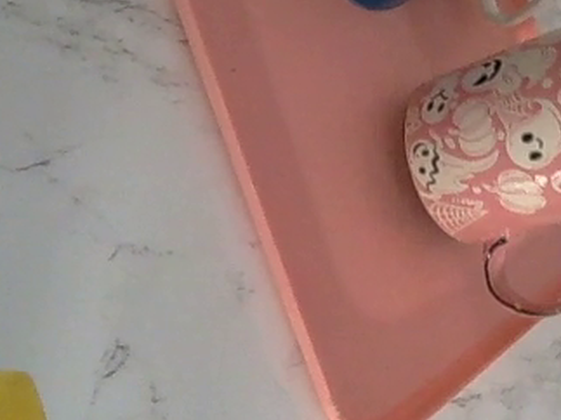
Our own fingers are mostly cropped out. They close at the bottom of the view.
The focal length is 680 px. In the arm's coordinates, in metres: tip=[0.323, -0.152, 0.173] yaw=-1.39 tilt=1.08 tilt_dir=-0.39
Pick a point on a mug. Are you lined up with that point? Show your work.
Mug: pixel (553, 127)
Spot straight below the gripper: (4, 413)
Error right in the picture ≈ 0.159 m
Error up in the picture ≈ 0.116 m
Picture right, in the arm's axes = (cos(yaw), sin(yaw)) = (cos(-1.39), sin(-1.39)) = (0.180, -0.984)
Picture up, in the arm's axes = (-sin(yaw), cos(yaw)) = (0.984, 0.180)
Move = error right × picture right + error up × picture up = 0.159 × (0.180, -0.984) + 0.116 × (0.984, 0.180) = (0.143, -0.136) m
Target = tip + move = (0.323, -0.152) + (0.143, -0.136) = (0.466, -0.288) m
Distance to move = √(0.143² + (-0.136)²) = 0.197 m
Lined up (within 0.02 m)? 0.197 ≥ 0.02, so no
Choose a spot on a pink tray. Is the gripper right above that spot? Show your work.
Pink tray: pixel (308, 134)
Spot straight below the gripper: (4, 413)
Error right in the picture ≈ 0.106 m
Error up in the picture ≈ 0.125 m
Picture right, in the arm's axes = (cos(yaw), sin(yaw)) = (cos(-1.39), sin(-1.39)) = (0.180, -0.984)
Picture up, in the arm's axes = (-sin(yaw), cos(yaw)) = (0.984, 0.180)
Move = error right × picture right + error up × picture up = 0.106 × (0.180, -0.984) + 0.125 × (0.984, 0.180) = (0.142, -0.082) m
Target = tip + move = (0.323, -0.152) + (0.142, -0.082) = (0.465, -0.234) m
Distance to move = √(0.142² + (-0.082)²) = 0.164 m
Lined up (within 0.02 m)? 0.164 ≥ 0.02, so no
